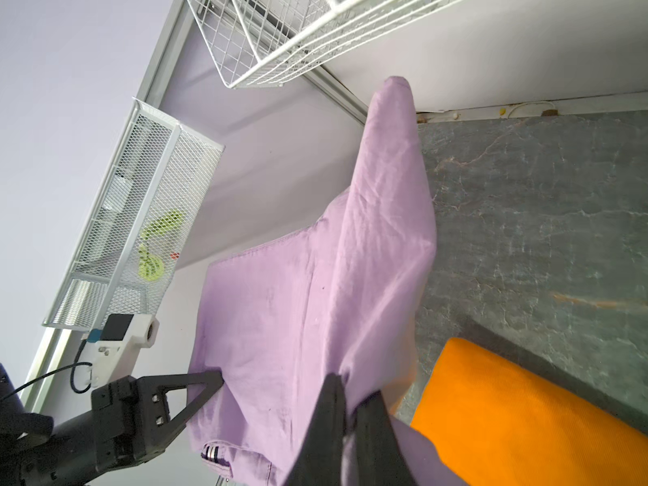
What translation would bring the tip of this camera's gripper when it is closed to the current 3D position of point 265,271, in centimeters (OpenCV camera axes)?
(-7.0, -2.1, 20.8)

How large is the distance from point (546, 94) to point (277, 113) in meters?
0.422

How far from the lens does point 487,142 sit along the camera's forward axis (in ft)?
1.200

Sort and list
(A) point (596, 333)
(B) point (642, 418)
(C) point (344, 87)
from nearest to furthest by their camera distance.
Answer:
1. (B) point (642, 418)
2. (A) point (596, 333)
3. (C) point (344, 87)

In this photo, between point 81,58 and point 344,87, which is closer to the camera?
point 81,58

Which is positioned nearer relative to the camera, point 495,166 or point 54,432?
point 54,432

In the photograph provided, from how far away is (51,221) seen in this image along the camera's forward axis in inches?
16.78

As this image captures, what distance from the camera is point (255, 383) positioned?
28.1cm

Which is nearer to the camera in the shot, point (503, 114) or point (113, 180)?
point (503, 114)

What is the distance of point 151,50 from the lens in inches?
16.71

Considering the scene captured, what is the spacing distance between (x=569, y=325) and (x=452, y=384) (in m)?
0.127

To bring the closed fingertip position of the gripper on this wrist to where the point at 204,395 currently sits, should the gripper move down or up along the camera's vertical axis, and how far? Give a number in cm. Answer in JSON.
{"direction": "down", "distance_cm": 10.1}

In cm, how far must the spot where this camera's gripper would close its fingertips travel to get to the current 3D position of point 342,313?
2.6

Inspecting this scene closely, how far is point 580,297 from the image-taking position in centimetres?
24.5

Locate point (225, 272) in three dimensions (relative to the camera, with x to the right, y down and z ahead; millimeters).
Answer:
(-119, 34, 344)

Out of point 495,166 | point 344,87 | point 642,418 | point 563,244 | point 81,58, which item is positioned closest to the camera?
point 642,418

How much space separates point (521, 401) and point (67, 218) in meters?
0.617

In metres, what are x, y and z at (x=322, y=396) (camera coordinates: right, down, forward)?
(0.000, 0.042, 0.081)

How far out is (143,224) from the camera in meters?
0.350

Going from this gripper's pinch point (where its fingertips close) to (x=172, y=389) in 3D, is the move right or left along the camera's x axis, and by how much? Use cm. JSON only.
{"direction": "left", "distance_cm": 16.7}

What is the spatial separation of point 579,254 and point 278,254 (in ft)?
1.013

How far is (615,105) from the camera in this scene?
0.858 ft

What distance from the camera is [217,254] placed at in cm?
55.1

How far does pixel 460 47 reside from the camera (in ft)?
1.046

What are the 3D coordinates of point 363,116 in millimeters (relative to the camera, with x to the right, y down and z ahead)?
(87, -255, 583)

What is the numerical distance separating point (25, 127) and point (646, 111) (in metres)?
0.730

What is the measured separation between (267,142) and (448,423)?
499 mm
